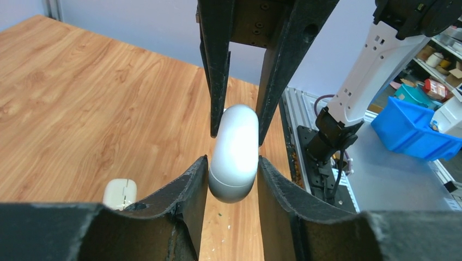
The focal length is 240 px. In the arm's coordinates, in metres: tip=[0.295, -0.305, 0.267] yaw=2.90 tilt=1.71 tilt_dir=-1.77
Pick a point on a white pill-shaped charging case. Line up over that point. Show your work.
White pill-shaped charging case: pixel (235, 157)
Spot straight below the gripper: (233, 160)
Error right in the image: about -0.008 m
Error up in the image: about -0.024 m
Image right, in the arm's axes = (cos(yaw), sin(yaw)) = (cos(2.90), sin(2.90)) = (-0.971, 0.239)
Image up, in the arm's axes = (-sin(yaw), cos(yaw)) = (-0.239, -0.971)
Move = error right * image right + error up * image up = -0.008 * (-0.971, 0.239) + (-0.024) * (-0.239, -0.971) = (0.014, 0.021) m
Target = tip + move = (0.295, -0.305) + (0.014, 0.021) = (0.309, -0.284) m
Distance to move = sqrt(0.014^2 + 0.021^2) = 0.025 m
Lined up already (within 0.02 m)? 0.025 >= 0.02, so no
